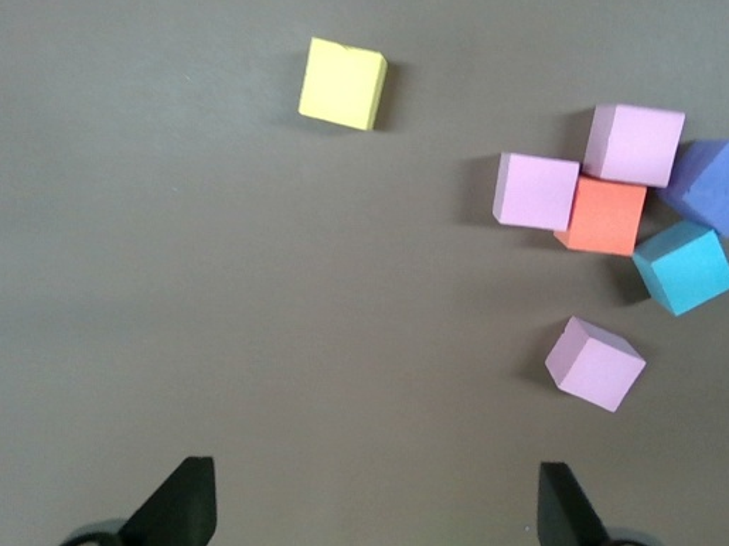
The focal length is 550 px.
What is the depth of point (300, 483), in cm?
63.3
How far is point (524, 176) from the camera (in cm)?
47.1
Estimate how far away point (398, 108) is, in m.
0.52
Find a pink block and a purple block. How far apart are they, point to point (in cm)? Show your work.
Pink block: pixel (595, 365), depth ≈ 52.2 cm
Purple block: pixel (535, 188), depth ≈ 47.4 cm
Gap in the image plane ≈ 17.4 cm
Depth gap = 52.2 − 47.4 = 4.8 cm
Straight-line distance = √(gap in the image plane² + depth gap²) = √(17.4² + 4.8²) = 18.0 cm
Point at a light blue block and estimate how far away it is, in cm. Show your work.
Position in the image: (682, 263)
Opposite edges: (667, 230), (703, 302)
Span in the image = √((703 − 667)² + (302 − 230)²) = 80 px
Actual span ≈ 7.6 cm
Depth = focal length × actual span ÷ span in the image = 550 × 7.6 ÷ 80 = 52.2 cm
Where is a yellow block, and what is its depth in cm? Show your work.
Position in the image: (346, 75)
Opposite edges: (304, 75), (380, 93)
Span in the image = √((380 − 304)² + (93 − 75)²) = 78 px
Actual span ≈ 6.5 cm
Depth = focal length × actual span ÷ span in the image = 550 × 6.5 ÷ 78 = 45.8 cm
